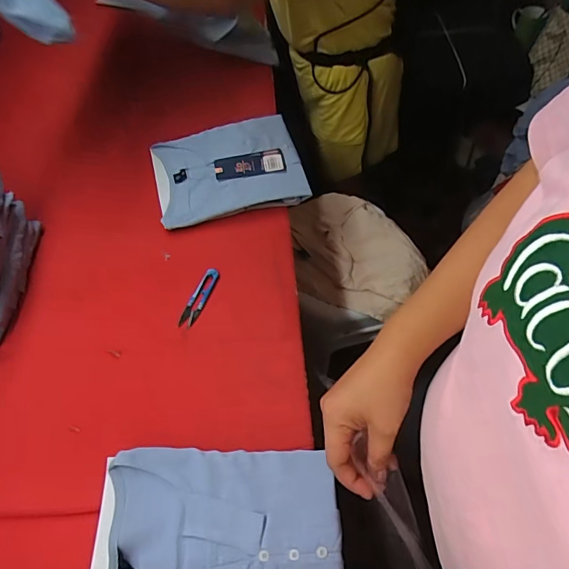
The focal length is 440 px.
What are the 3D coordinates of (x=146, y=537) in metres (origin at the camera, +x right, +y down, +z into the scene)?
(-0.144, 0.262, 0.456)

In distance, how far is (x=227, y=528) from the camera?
0.46 m

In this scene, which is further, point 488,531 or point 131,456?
point 131,456

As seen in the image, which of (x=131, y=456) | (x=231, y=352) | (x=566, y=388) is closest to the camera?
(x=566, y=388)

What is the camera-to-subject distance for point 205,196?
73.6cm

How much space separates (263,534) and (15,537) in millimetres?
278

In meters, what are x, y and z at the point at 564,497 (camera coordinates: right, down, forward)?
(0.136, 0.103, 0.214)

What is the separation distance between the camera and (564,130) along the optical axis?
1.141 ft

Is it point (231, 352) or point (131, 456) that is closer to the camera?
point (131, 456)

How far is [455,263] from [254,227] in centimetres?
36.8

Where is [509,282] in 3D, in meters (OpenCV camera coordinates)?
(0.128, -0.001, 0.250)

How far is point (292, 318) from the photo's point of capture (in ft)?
2.10

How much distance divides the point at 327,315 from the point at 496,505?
616 mm

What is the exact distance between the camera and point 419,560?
0.43 m

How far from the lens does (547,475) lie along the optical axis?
224mm

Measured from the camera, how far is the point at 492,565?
0.29 meters

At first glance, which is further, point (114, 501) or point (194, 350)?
point (194, 350)

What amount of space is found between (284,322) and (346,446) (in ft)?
0.81

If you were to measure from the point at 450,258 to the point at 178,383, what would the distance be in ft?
1.24

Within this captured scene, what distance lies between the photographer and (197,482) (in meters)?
0.48

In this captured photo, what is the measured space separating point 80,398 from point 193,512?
8.58 inches

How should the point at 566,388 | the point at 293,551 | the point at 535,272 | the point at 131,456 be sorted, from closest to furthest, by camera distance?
the point at 566,388, the point at 535,272, the point at 293,551, the point at 131,456

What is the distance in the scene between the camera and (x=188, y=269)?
2.214 ft
